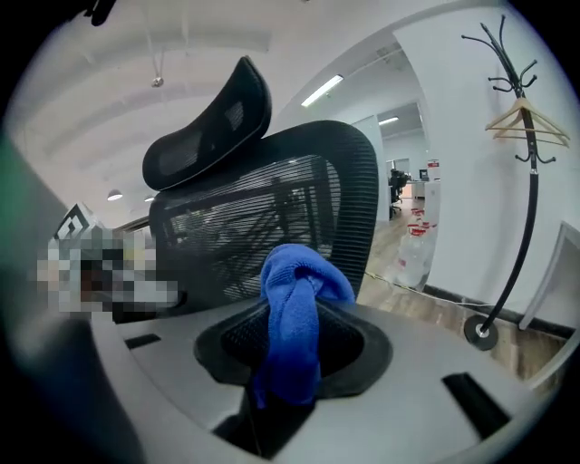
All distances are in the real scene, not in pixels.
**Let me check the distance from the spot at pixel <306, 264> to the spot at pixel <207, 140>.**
25.9 cm

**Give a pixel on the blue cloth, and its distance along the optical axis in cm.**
<295, 300>, 8.3 cm

